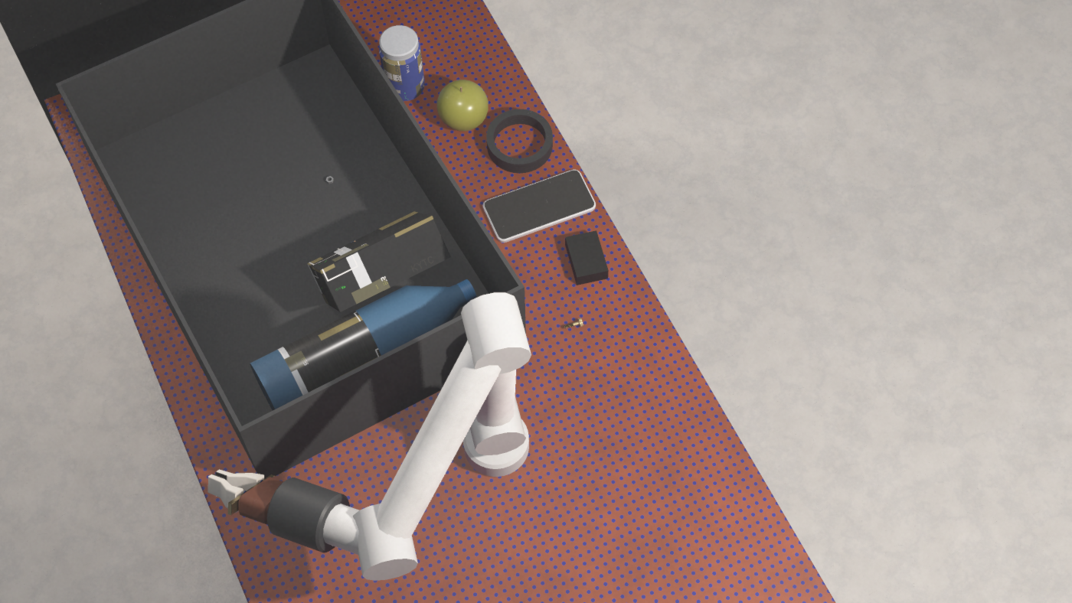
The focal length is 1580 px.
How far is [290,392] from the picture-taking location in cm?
204.9

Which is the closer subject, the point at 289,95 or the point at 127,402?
the point at 289,95

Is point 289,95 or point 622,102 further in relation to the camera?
point 622,102

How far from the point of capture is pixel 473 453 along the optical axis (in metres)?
2.053

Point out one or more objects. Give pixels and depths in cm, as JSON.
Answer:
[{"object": "box", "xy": [379, 260], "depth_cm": 210.7}, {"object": "bottle", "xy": [357, 340], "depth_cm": 207.1}]

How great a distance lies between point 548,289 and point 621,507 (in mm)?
336

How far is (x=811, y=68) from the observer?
3177 mm

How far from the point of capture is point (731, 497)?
81.07 inches

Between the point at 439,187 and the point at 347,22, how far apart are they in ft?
0.896

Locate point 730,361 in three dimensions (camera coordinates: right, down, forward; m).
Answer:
(0.353, 0.109, 2.872)

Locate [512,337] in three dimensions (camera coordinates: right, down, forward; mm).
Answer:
(-26, 40, 1770)

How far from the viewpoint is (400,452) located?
209.2 centimetres

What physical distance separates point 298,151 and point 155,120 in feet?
0.723

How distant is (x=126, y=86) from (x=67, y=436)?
0.830 meters

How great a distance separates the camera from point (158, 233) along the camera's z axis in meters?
2.249

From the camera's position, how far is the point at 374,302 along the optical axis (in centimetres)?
211.2

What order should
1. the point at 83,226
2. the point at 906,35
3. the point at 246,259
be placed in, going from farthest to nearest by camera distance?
the point at 906,35
the point at 83,226
the point at 246,259

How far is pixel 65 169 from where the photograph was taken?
3077mm
